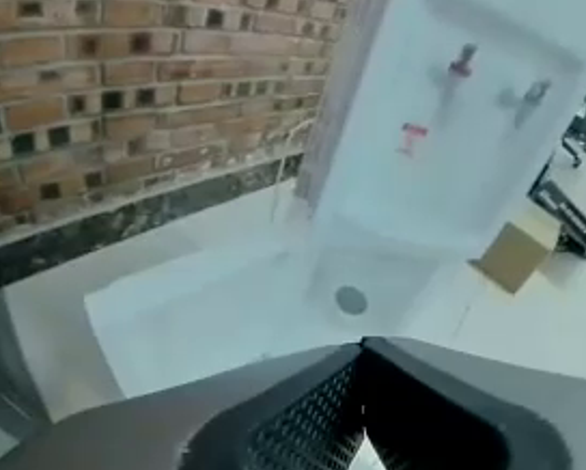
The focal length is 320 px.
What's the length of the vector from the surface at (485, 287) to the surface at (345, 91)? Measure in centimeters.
~95.9 centimeters
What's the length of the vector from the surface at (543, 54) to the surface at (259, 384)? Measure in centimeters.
~39.5 centimeters
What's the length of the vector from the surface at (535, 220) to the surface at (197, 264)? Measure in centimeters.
~113.1 centimeters
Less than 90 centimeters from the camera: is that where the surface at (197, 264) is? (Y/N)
Y
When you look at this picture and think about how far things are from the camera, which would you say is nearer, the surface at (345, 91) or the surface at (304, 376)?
The surface at (304, 376)
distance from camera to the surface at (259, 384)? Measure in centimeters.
~8.9 centimeters
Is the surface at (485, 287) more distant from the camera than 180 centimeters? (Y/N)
N
